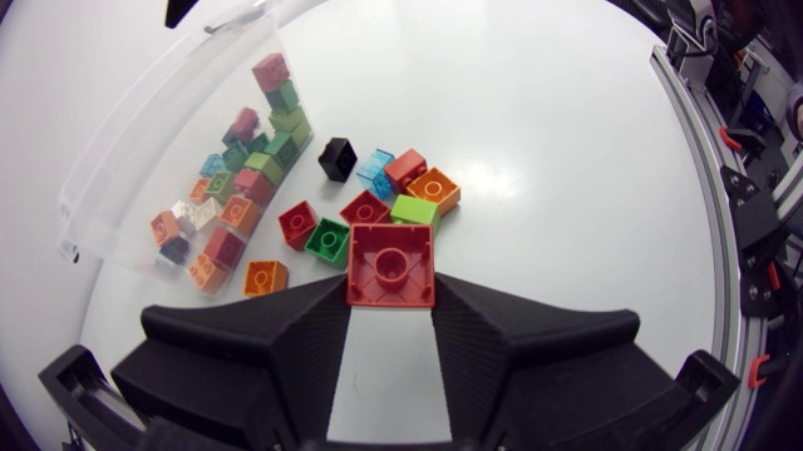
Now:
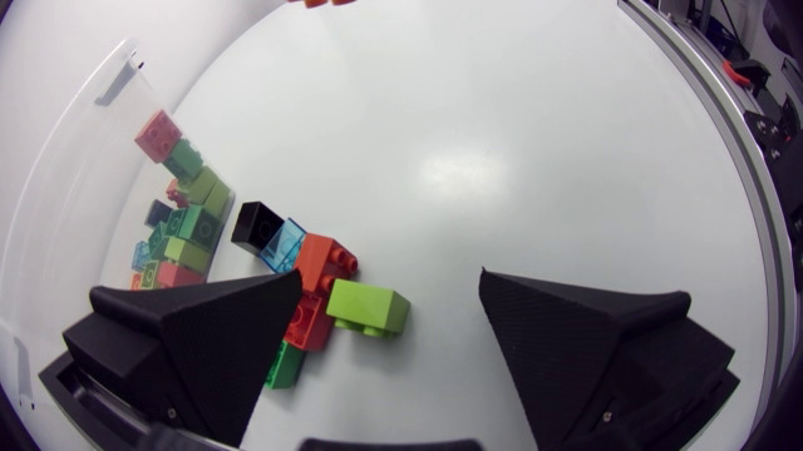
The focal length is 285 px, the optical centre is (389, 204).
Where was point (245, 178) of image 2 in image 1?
[320, 124]
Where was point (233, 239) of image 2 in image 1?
[321, 160]
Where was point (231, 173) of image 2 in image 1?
[313, 116]
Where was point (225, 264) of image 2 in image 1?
[297, 182]
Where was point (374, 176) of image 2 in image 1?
[431, 142]
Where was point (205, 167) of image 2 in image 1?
[299, 105]
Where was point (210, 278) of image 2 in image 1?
[279, 191]
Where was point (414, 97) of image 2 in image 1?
[469, 95]
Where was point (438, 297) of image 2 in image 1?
[462, 225]
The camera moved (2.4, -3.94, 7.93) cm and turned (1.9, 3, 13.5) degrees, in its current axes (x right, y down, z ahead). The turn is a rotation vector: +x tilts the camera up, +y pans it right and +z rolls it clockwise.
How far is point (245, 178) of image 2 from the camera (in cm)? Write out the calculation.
Same point in image 1: (320, 124)
Lens distortion: too large to triangulate
Estimated depth ≈ 25.5 cm
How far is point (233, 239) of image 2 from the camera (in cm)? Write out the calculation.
Same point in image 1: (321, 160)
Lens distortion: too large to triangulate
Estimated depth ≈ 17.5 cm
